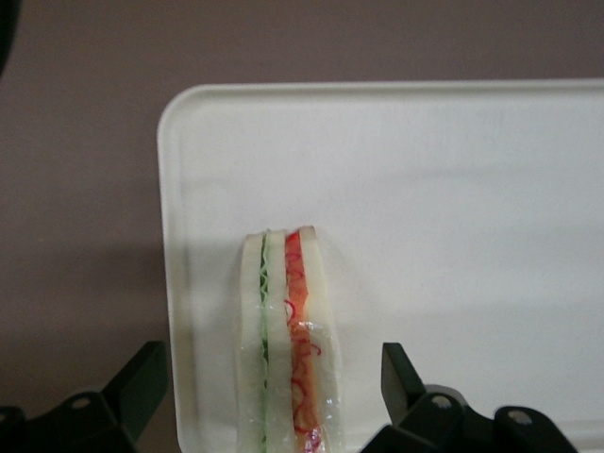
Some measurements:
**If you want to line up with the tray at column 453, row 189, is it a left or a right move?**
Right.

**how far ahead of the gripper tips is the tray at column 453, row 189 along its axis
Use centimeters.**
Approx. 10 cm.

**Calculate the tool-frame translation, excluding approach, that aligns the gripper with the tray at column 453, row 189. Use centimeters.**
Right by 12 cm, then up by 7 cm.

